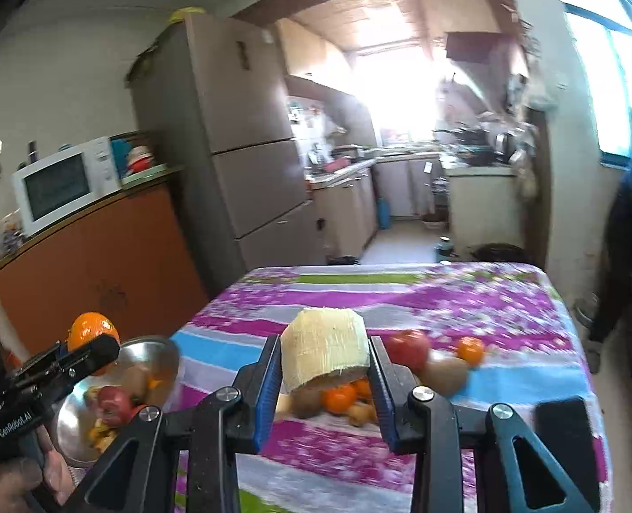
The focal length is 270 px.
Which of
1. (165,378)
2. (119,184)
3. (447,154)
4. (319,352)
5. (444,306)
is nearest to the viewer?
(319,352)

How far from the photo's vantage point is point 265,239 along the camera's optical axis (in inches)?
48.30

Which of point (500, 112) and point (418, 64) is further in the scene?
point (418, 64)

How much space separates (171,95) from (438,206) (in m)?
2.075

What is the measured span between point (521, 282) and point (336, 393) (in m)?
0.461

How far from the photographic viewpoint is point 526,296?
415 millimetres

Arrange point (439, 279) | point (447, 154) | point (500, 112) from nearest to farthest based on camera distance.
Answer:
point (439, 279) < point (500, 112) < point (447, 154)

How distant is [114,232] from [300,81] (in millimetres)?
2099

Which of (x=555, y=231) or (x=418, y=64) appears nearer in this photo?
(x=555, y=231)

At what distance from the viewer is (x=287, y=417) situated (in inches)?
12.74

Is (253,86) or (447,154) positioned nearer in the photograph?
(253,86)

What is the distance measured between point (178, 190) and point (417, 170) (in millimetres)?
2769

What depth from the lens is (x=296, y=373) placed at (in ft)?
0.308

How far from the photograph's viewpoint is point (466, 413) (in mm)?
63

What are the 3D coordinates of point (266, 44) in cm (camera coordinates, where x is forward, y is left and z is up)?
(116.4, 29.0, 120.5)

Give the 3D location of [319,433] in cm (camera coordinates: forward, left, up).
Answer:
(29.0, -0.3, -22.3)

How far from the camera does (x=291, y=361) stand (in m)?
0.098

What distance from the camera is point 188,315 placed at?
3.670ft

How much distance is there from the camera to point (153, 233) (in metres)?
0.986

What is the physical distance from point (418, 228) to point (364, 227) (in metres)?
0.733

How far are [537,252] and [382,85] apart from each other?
10.164ft

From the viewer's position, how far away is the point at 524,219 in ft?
4.560

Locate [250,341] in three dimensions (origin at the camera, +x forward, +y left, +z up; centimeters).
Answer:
(50.6, 13.0, -16.8)
